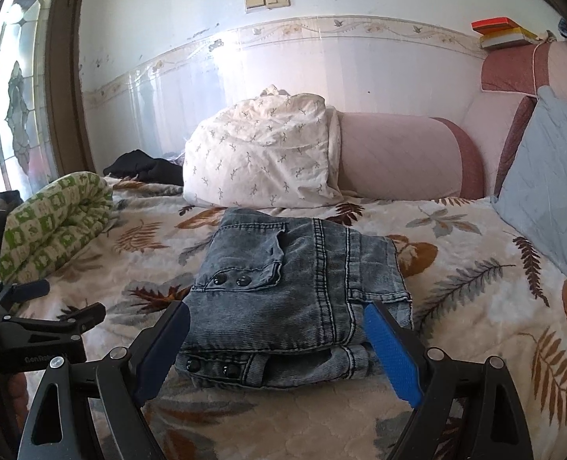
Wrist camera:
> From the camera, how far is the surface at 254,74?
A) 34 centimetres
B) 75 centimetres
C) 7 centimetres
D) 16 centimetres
B)
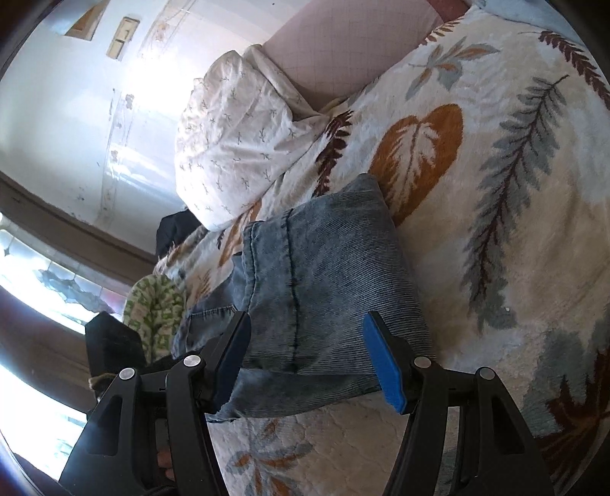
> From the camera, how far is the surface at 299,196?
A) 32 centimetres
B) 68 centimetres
A)
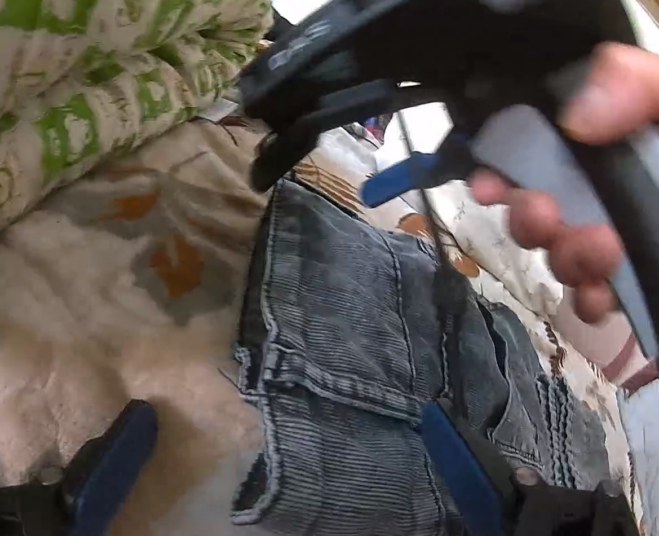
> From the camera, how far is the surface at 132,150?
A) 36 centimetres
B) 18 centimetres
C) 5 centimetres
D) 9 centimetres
B)
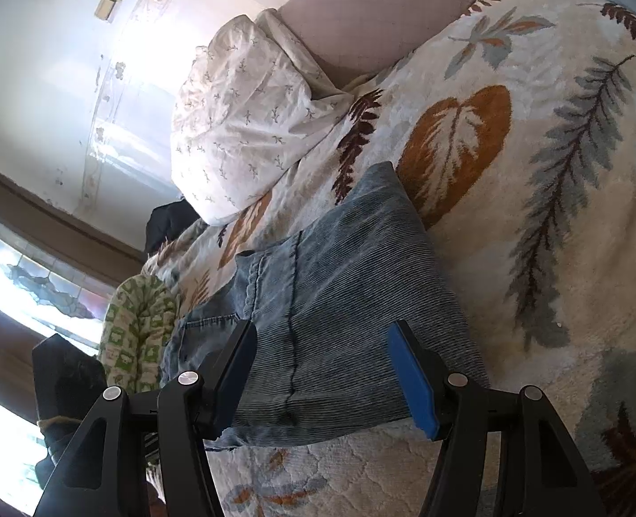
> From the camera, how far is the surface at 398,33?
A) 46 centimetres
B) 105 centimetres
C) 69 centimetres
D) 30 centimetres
D)
